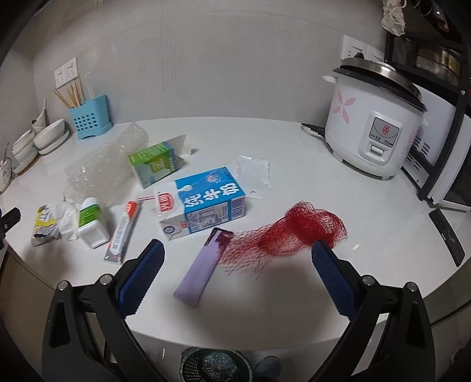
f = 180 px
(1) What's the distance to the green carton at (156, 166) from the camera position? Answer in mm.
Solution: Approximately 271 millimeters.
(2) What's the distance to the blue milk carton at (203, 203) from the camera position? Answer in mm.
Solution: Approximately 204 millimeters.
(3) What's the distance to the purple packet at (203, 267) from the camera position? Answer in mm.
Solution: Approximately 185 millimeters.
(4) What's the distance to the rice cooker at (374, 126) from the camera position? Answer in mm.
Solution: Approximately 250 millimeters.
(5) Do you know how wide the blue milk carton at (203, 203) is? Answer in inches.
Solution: Roughly 4.0 inches.
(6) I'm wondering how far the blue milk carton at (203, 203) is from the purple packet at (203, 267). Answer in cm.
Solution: The distance is about 7.3 centimeters.
